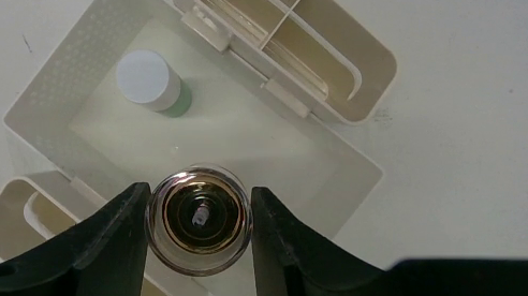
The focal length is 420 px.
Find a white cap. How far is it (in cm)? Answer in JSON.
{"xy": [148, 82], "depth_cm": 22.3}
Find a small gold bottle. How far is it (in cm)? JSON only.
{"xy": [199, 220], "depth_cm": 14.2}
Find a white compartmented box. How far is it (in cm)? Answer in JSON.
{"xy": [82, 59], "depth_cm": 28.3}
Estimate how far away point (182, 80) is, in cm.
32.1
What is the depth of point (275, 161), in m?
0.337
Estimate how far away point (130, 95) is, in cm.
22.4
